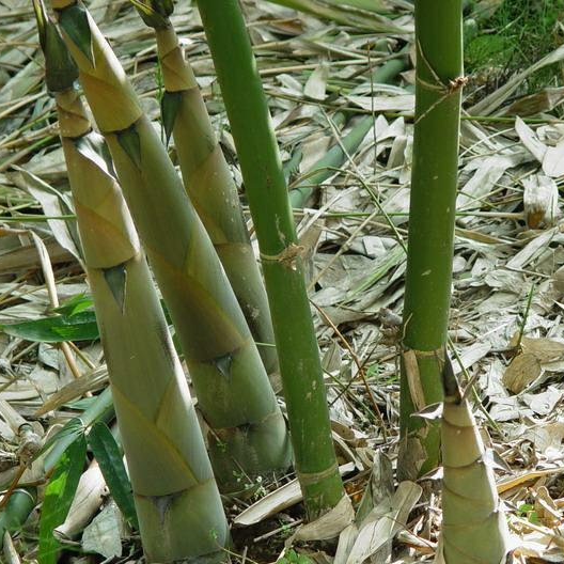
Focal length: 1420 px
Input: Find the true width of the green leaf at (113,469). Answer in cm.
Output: ~2.5 cm.
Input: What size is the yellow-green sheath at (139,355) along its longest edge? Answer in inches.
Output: ~22.0 in.
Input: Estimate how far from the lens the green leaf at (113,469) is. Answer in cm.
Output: ~154.7 cm.
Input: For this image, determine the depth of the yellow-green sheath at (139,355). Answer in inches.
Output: ~53.7 in.
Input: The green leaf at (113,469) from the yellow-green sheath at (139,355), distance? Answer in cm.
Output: ~23.6 cm.
